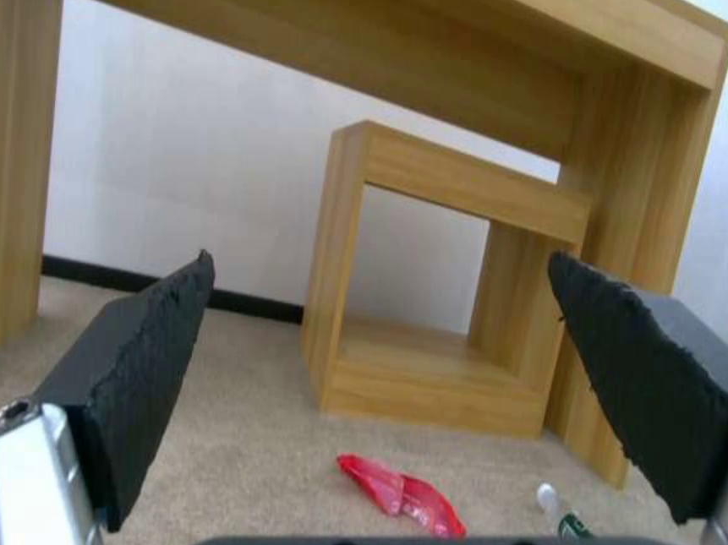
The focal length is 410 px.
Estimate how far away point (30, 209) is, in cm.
85.5
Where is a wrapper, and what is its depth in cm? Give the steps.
Position in the image: (405, 494)
Edges: (339, 467), (463, 523)
Size in the image = √((463 - 339)² + (523 - 467)²) = 136 px
Physical size ≈ 21.5 cm
Distance = focal length × physical size / size in the image = 410 × 21.5 / 136 = 64.8 cm
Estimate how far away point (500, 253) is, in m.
1.280
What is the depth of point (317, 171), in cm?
132.3
